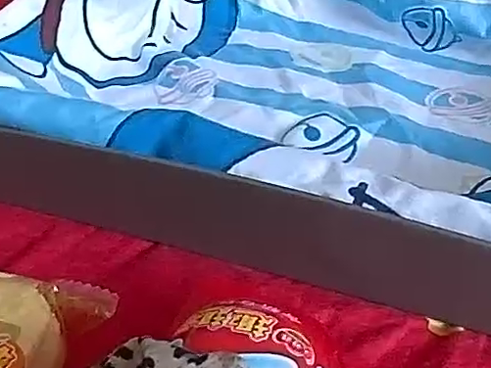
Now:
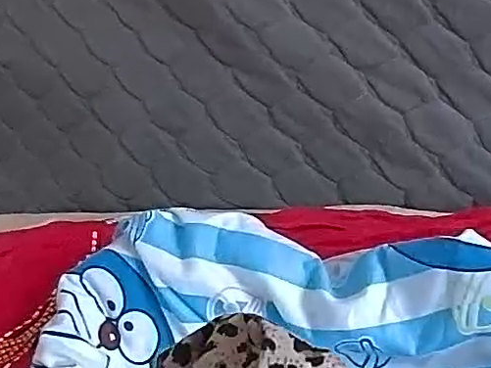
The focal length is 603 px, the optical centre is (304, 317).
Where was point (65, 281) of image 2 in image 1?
out of view
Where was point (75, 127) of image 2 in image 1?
out of view
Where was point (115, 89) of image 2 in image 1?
out of view
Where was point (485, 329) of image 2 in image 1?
out of view
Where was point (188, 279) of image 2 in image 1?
out of view
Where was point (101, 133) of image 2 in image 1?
out of view
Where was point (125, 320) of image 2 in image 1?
out of view
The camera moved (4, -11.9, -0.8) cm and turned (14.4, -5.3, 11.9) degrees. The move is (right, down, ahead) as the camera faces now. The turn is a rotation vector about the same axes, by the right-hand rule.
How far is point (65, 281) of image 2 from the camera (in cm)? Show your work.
Match in image 1: out of view, so can't triangulate
Depth by eye ≈ 36.2 cm
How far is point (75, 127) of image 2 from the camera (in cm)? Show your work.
Match in image 1: out of view, so can't triangulate
Depth by eye ≈ 59.9 cm
